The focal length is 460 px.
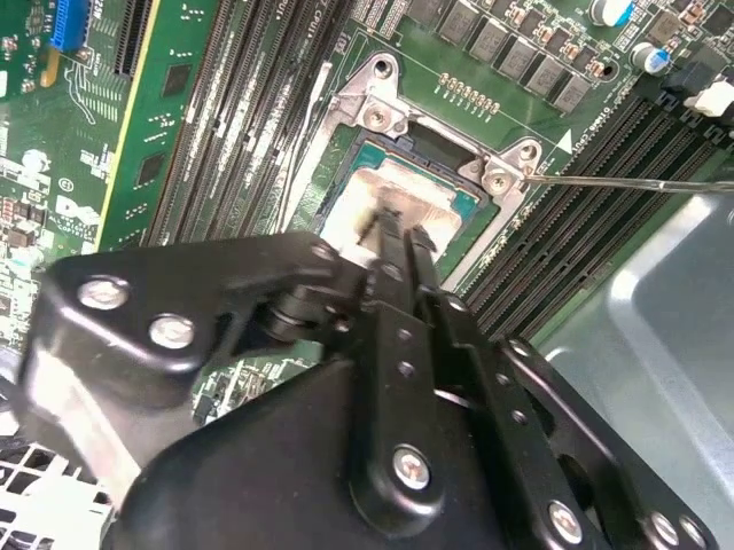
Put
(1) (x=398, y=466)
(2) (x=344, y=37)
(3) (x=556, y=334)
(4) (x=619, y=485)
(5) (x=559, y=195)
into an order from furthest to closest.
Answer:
1. (3) (x=556, y=334)
2. (5) (x=559, y=195)
3. (2) (x=344, y=37)
4. (4) (x=619, y=485)
5. (1) (x=398, y=466)

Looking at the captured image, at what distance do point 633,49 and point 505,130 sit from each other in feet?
0.138

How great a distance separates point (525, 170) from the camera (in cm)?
15.5

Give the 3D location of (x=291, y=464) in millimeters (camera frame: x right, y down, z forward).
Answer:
(-10, 26, 61)

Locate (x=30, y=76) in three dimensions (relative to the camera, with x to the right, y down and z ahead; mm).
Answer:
(-93, -55, 125)

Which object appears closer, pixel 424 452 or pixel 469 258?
pixel 424 452

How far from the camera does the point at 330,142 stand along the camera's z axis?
0.498ft

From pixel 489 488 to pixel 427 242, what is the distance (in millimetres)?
92

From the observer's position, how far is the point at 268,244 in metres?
0.104

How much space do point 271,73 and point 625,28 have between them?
0.106 meters

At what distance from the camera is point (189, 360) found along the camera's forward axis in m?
0.065

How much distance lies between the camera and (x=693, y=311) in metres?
0.151

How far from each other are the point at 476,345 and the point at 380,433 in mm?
51

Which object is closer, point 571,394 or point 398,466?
point 398,466

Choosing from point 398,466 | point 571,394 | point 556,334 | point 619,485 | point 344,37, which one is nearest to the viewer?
point 398,466

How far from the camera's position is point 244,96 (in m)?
0.143

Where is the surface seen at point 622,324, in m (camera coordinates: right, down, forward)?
(0.098, 0.020, 0.171)

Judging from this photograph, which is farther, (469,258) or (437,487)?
(469,258)

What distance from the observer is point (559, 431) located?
102 mm

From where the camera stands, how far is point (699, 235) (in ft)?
0.525

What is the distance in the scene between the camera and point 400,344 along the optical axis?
0.288 feet

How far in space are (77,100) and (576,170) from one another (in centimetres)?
16.8

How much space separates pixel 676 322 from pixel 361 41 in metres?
0.139
